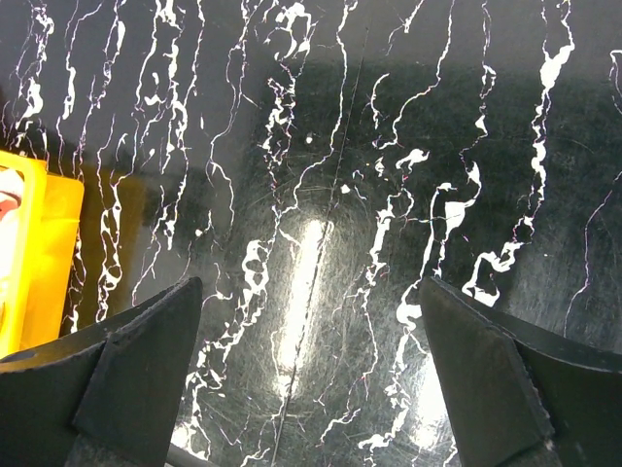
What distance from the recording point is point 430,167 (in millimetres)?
266

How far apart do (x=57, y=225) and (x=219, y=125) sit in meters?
0.18

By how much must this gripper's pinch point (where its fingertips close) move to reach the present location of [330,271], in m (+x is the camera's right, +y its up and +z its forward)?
(0.014, -0.007, 0.142)

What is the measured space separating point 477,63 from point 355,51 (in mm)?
87

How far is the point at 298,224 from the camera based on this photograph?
0.30 metres

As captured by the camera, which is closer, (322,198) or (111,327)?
(111,327)

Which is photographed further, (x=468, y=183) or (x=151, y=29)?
(x=151, y=29)

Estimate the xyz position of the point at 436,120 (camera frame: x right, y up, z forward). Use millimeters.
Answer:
(85, 82, 264)

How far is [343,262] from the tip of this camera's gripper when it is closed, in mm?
141

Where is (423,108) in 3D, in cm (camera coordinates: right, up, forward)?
(7.6, 9.1, 26.7)

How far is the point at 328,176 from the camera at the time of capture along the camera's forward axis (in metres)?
0.29

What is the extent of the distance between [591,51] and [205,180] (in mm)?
290

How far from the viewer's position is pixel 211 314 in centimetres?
33.0

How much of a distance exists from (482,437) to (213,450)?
11.92 inches

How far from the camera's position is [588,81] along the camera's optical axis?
0.23m

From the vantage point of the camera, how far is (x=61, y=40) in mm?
388

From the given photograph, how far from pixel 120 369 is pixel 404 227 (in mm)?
218

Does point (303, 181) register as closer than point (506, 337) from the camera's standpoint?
No

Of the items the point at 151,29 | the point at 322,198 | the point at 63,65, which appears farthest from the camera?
the point at 63,65

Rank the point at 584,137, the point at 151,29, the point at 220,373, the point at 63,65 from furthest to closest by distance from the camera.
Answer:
the point at 63,65 → the point at 151,29 → the point at 220,373 → the point at 584,137

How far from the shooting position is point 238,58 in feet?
1.04

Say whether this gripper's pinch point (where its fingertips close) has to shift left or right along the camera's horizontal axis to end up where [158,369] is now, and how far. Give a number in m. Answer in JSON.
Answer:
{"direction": "left", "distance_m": 0.043}

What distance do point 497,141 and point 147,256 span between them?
1.005 ft

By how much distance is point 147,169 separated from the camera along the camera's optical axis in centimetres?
35.2

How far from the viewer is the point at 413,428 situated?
10.70 inches

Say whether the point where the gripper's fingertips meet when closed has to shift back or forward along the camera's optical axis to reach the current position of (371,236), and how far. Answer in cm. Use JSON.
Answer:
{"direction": "forward", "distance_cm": 13.1}

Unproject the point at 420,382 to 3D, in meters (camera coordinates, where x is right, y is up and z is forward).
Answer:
(0.075, -0.103, 0.270)
